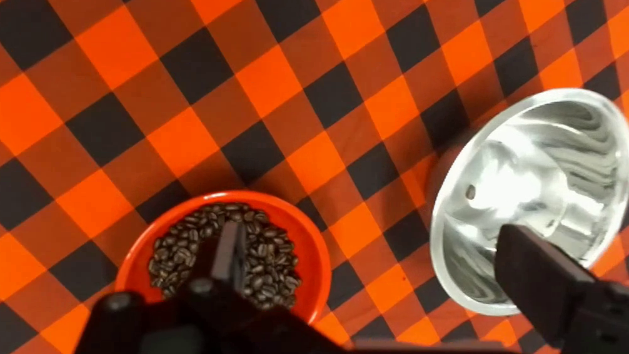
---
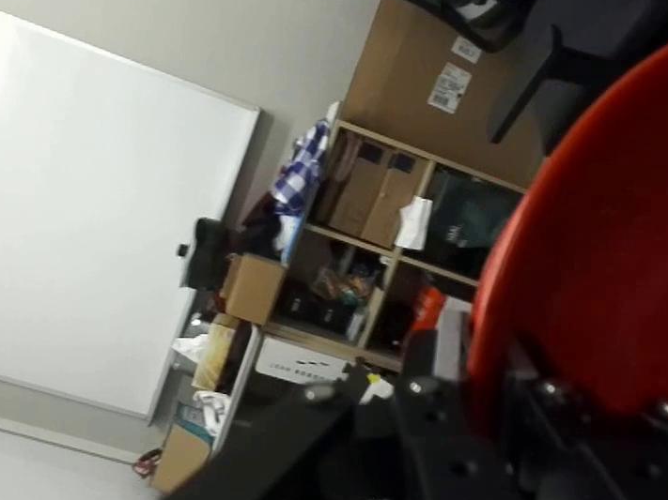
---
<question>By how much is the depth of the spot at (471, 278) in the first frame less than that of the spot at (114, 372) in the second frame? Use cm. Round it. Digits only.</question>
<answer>272</answer>
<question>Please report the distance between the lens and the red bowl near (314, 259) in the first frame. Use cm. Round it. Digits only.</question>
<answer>36</answer>
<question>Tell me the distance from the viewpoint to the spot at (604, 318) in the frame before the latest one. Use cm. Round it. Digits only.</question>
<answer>10</answer>
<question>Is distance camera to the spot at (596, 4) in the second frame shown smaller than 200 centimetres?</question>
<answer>yes</answer>
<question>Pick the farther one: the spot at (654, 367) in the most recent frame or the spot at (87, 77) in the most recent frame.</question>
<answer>spot at (87, 77) in the most recent frame</answer>
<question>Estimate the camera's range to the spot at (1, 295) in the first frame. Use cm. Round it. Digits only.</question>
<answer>33</answer>
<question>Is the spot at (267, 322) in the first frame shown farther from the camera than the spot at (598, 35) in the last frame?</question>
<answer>no</answer>
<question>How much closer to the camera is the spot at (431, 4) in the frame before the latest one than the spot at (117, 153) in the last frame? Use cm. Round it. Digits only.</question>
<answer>258</answer>
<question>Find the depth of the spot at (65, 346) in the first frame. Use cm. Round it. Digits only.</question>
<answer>36</answer>
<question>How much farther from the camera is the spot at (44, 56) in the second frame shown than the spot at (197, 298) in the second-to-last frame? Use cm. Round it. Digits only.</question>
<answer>275</answer>
